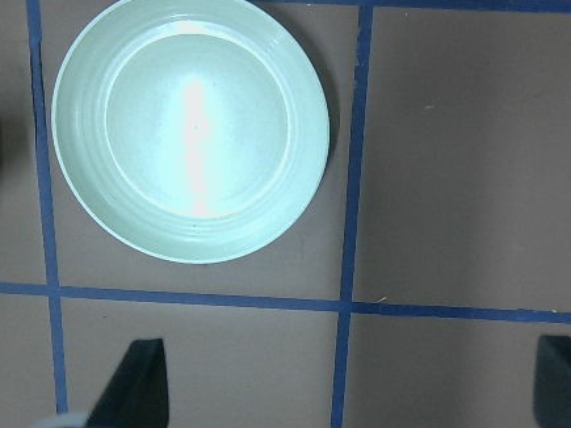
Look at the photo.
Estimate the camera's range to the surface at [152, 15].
421 mm
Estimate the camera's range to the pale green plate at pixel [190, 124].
452 mm
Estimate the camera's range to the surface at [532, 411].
513 mm
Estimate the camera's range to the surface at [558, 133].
440 mm
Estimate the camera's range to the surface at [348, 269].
486 mm
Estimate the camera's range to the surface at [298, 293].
495 mm
